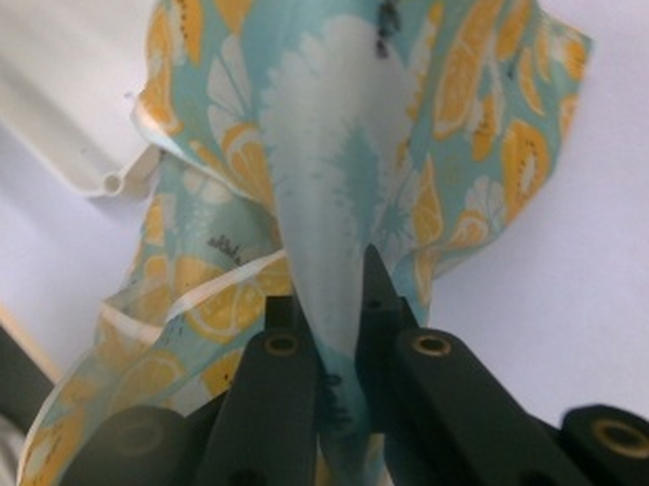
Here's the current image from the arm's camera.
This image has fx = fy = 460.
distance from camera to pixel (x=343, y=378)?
~8.0 centimeters

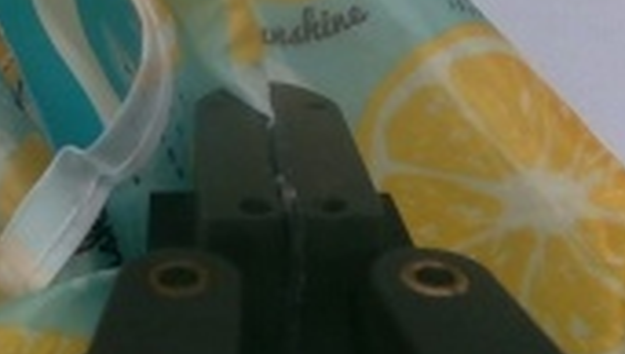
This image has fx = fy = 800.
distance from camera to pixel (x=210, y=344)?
~6.4 centimeters

